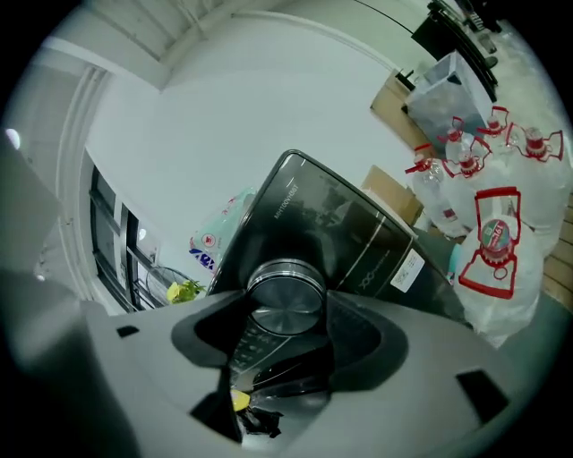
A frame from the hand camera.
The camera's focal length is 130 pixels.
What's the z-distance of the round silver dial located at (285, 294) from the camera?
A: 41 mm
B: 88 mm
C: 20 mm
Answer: B: 88 mm
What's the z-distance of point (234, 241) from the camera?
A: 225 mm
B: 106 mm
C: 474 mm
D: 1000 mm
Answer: B: 106 mm
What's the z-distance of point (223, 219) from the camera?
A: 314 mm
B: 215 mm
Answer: B: 215 mm
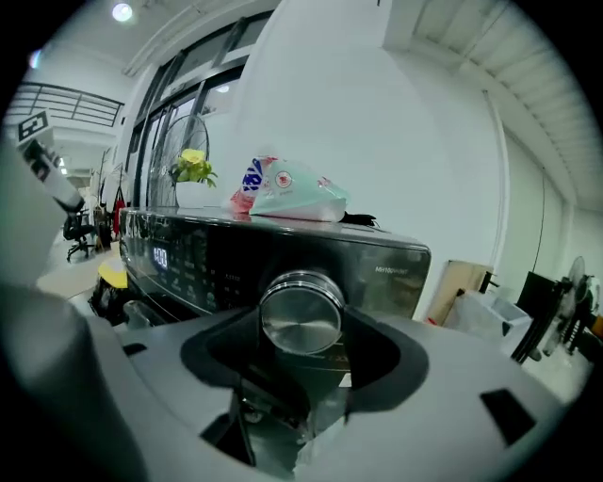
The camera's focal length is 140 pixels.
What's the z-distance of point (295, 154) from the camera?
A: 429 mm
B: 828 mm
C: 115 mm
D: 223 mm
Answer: B: 828 mm
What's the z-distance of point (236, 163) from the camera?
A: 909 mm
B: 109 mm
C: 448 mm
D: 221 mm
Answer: A: 909 mm
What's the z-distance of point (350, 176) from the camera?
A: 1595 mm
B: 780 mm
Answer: B: 780 mm
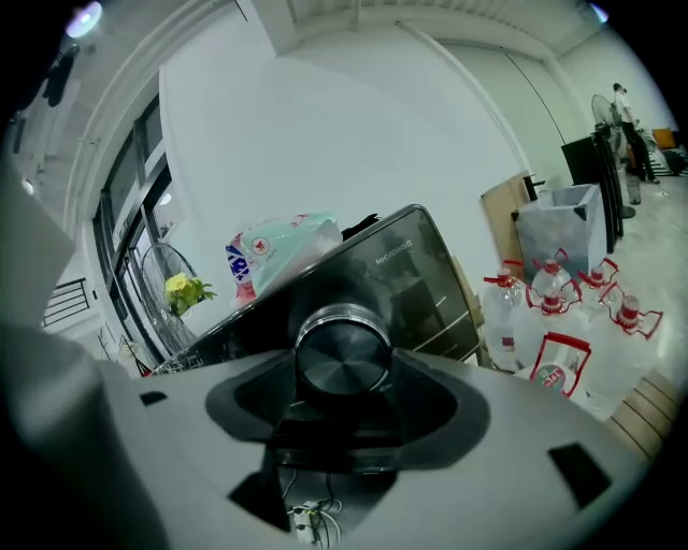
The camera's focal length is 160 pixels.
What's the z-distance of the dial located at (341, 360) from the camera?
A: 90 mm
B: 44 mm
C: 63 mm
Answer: A: 90 mm
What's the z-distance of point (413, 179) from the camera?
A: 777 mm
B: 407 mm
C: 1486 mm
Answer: A: 777 mm
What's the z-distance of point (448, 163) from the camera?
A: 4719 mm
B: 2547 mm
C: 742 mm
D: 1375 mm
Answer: C: 742 mm
